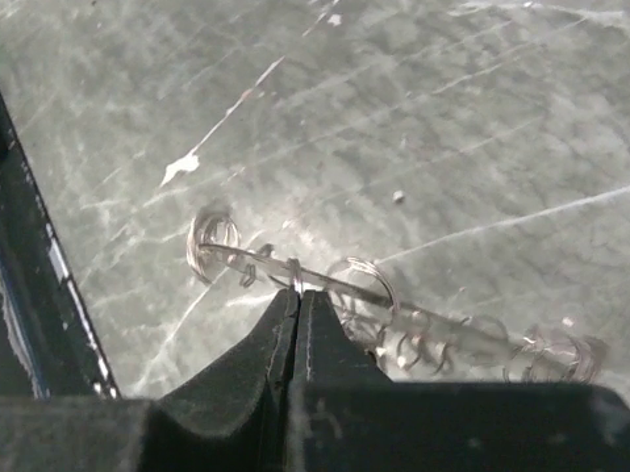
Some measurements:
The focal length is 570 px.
### Depth of the point at (30, 42) from the viewer, in mm? No need to be exact.
474 mm.

### For the log: distance between the point at (478, 229) and the point at (208, 385), in mm? No need to be exact.
204 mm.

### Please determine how far apart the point at (395, 189) and the point at (45, 40) are. (Unit: mm) No need to be exact.
341 mm.

### Distance from camera to the point at (230, 69): does it exceed 500 mm?
No.

### Which of these is closer to the viewer: the point at (478, 229) or the point at (45, 40)?
The point at (478, 229).

